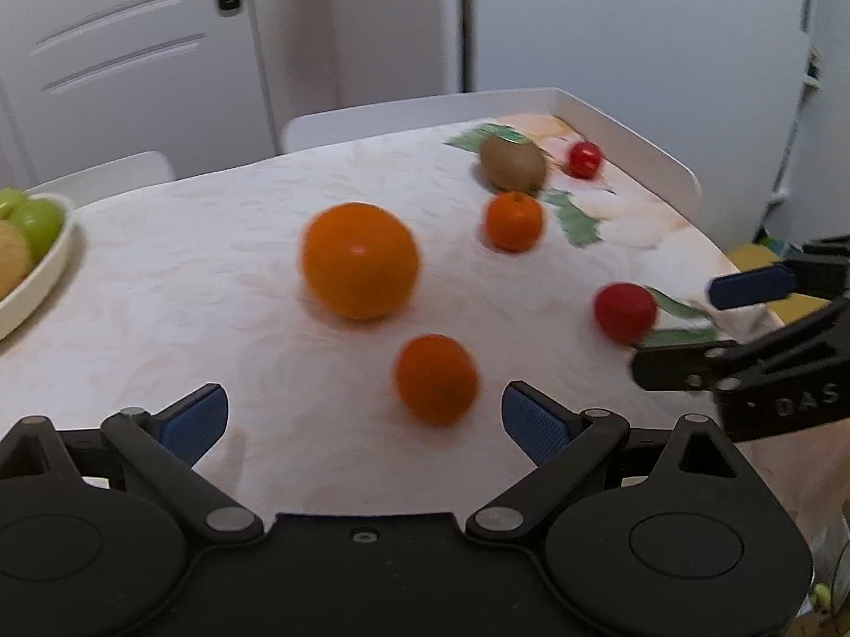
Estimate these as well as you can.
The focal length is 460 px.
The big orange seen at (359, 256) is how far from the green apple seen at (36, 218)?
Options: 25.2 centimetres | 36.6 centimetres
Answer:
25.2 centimetres
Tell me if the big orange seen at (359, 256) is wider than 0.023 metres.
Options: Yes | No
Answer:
Yes
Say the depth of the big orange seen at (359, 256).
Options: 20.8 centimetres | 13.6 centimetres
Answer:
20.8 centimetres
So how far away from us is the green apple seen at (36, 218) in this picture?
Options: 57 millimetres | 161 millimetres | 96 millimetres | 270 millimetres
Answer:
270 millimetres
